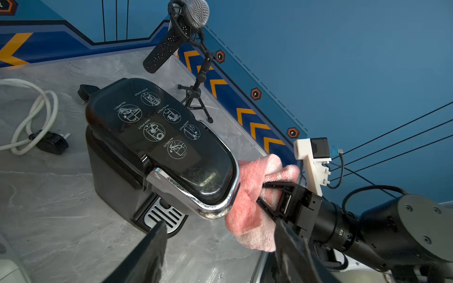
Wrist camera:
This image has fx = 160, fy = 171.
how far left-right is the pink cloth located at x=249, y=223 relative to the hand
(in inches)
right: 1.7
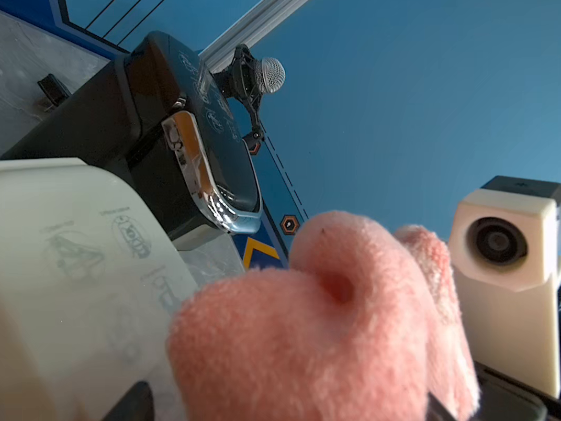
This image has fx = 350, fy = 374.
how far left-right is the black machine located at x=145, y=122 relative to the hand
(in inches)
left: 4.6
